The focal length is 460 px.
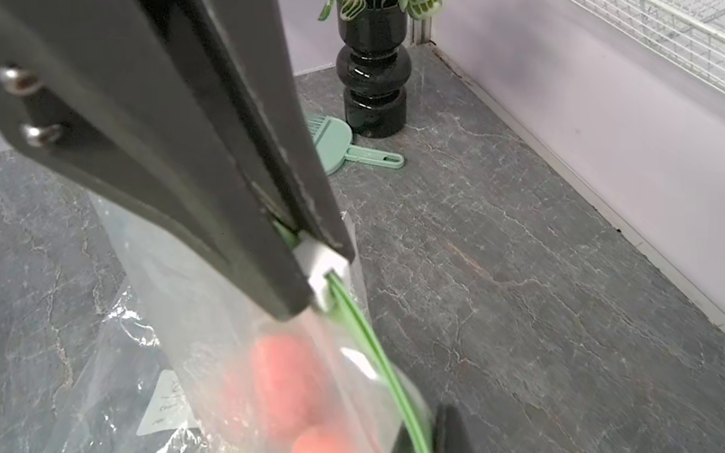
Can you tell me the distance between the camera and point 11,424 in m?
0.45

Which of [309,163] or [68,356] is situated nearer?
[309,163]

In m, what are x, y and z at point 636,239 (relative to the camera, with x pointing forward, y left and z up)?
(0.525, -0.335, -0.015)

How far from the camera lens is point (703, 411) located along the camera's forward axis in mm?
396

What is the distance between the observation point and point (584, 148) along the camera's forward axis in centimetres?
57.7

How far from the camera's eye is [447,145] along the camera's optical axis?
2.094 ft

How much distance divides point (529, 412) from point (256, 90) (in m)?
0.40

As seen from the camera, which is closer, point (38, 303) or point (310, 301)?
point (310, 301)

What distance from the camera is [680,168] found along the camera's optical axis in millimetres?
457

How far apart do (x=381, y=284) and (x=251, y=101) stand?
42.1cm

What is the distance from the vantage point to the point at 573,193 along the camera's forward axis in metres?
0.57

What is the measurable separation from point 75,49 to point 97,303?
502 mm

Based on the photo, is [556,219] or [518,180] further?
[518,180]

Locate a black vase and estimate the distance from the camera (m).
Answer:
[376, 69], 0.586 m

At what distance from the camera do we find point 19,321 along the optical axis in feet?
1.66

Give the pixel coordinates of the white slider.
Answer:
(324,267)

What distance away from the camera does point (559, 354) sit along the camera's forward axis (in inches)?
17.32

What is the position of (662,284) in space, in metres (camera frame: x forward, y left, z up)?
(0.478, -0.333, -0.059)

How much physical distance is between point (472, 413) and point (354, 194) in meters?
0.28
